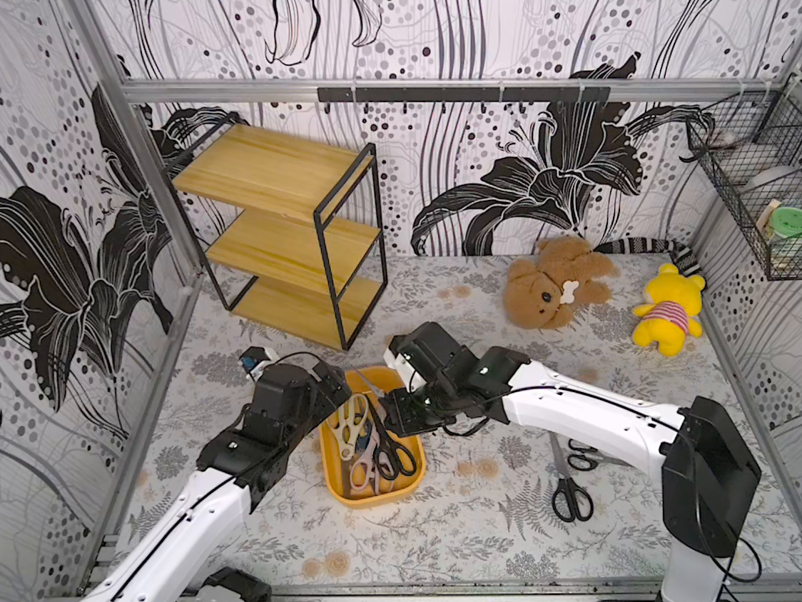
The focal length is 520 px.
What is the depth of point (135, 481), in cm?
92.8
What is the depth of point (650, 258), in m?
1.242
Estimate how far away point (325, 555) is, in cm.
82.6
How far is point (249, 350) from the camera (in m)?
0.746
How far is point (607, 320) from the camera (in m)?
1.120
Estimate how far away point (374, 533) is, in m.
0.845
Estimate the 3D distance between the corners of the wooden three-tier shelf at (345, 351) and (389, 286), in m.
0.208
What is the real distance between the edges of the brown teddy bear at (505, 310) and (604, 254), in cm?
23.1
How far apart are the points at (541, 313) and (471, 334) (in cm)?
15.0
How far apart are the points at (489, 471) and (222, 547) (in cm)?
45.4
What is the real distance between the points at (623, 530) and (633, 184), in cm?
70.1
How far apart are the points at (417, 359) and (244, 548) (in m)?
0.455
